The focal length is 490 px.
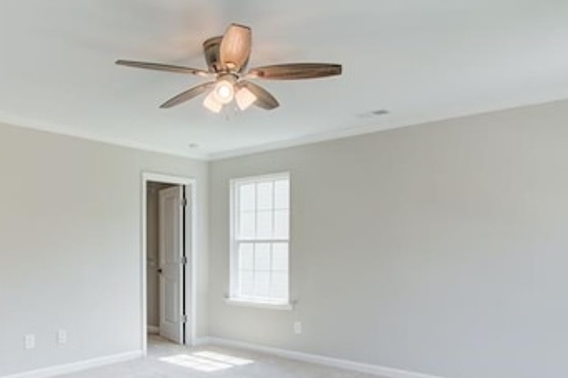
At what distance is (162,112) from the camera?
4.37 metres

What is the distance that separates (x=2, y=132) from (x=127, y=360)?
2.70m

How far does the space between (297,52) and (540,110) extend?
2.27m

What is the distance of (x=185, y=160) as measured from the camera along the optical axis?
620 cm

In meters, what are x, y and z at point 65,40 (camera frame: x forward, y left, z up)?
(2.85, 1.29, 0.87)

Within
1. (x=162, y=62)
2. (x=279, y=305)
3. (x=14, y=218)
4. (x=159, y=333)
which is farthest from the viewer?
(x=159, y=333)

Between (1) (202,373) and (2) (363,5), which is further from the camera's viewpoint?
(1) (202,373)

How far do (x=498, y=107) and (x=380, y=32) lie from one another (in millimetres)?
1956

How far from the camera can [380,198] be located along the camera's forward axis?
5048 mm

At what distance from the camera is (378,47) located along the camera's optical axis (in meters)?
3.20

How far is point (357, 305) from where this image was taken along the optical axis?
5073 mm

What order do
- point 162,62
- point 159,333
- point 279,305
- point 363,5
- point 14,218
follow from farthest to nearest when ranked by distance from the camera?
point 159,333
point 279,305
point 14,218
point 162,62
point 363,5

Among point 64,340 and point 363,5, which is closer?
point 363,5

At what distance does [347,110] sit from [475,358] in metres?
2.44

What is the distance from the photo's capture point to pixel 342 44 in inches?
122

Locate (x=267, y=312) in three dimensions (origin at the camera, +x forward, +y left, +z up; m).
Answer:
(5.74, 0.21, -1.47)

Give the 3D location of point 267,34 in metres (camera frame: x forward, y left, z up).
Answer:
(2.89, 0.11, 0.86)

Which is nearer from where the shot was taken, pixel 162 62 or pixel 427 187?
pixel 162 62

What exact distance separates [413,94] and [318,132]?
1368 mm

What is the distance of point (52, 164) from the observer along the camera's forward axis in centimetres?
467

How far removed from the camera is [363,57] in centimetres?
334

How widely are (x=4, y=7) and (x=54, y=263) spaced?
9.36 feet

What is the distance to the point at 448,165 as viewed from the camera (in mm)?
4692
